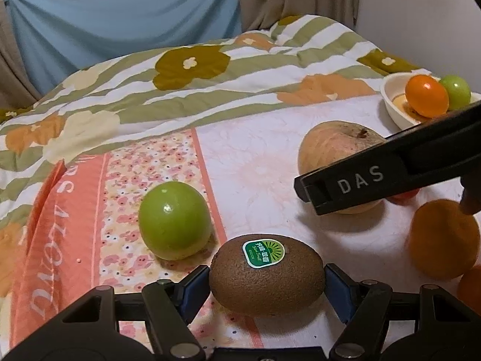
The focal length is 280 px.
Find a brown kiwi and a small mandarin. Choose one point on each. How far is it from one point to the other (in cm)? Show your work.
Brown kiwi: pixel (268, 290), depth ≈ 12.6 cm
Small mandarin: pixel (480, 290), depth ≈ 14.1 cm
Offset in the image plane ≈ 14.3 cm
Depth offset = 14.1 − 12.6 = 1.5 cm
Straight-line distance = √(offset in the image plane² + depth offset²) = √(14.3² + 1.5²) = 14.4 cm
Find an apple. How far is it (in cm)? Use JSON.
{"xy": [332, 145], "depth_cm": 17.6}
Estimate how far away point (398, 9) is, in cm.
95.0
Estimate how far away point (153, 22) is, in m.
1.076
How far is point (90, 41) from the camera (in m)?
0.986
